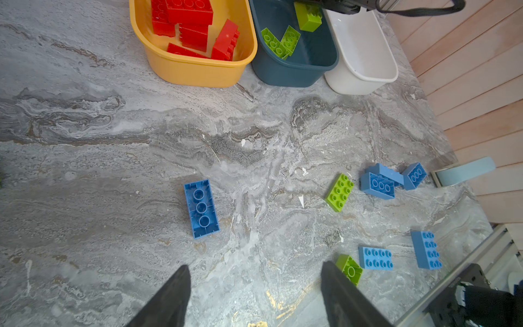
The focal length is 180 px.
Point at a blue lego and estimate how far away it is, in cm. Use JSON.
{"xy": [198, 194], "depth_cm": 23.5}
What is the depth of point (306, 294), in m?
0.264
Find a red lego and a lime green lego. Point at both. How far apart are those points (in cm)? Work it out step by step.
Red lego: at (224, 47), depth ≈ 26.2 cm
Lime green lego: at (309, 16), depth ≈ 29.9 cm
Difference across the image ≈ 15.0 cm
Depth difference = 29.9 − 26.2 = 3.7 cm
Straight-line distance = √(difference across the image² + depth difference²) = √(15.0² + 3.7²) = 15.4 cm
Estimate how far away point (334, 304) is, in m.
0.081
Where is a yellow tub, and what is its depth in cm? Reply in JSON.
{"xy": [182, 69], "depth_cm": 24.5}
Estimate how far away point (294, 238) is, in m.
0.282
